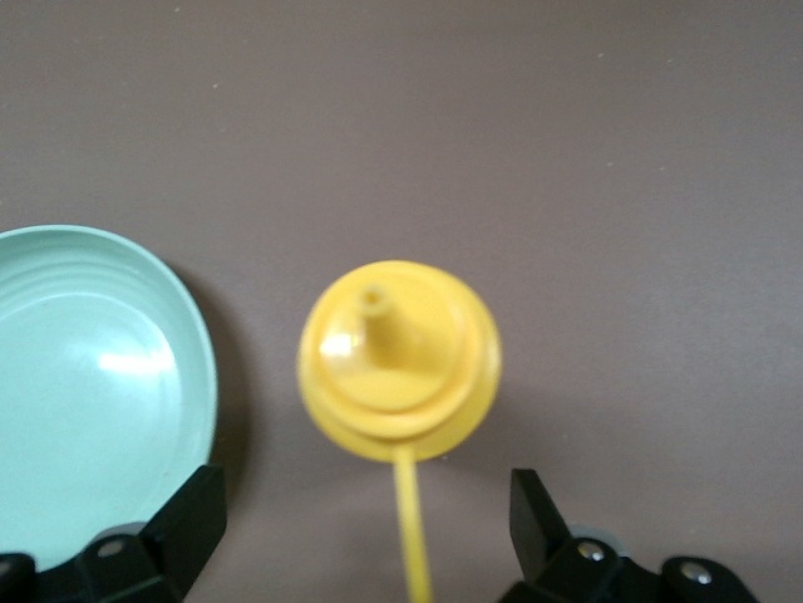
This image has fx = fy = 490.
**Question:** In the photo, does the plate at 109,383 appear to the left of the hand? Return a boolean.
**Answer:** true

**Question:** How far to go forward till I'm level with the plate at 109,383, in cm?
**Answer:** Approximately 8.9cm.

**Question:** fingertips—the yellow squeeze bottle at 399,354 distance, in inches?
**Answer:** Distance is 3.3in.

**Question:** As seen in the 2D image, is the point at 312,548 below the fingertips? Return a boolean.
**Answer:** True.

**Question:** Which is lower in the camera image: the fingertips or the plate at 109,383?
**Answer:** The fingertips are lower in the camera image.

